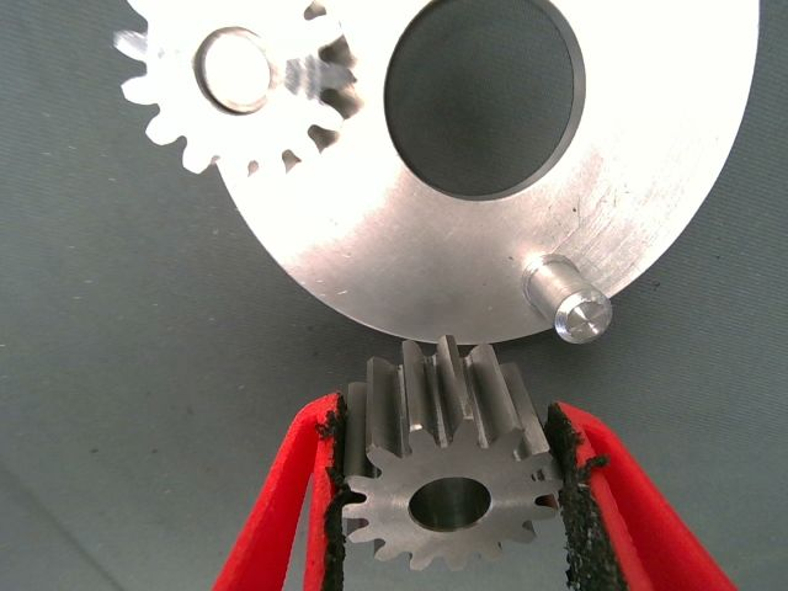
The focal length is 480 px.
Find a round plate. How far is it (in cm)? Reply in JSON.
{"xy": [422, 264], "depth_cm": 13.5}
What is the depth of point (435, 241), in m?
0.132
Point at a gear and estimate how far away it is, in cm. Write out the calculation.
Location: (450, 462)
Edges: (345, 453), (549, 453)
Apparent size = 549 - 345 = 204 px
True size ≈ 3.5 cm
Distance from the camera = focal length · true size / apparent size = 480 · 3.5 / 204 = 8.2 cm
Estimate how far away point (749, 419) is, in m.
0.175
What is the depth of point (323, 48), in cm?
9.0
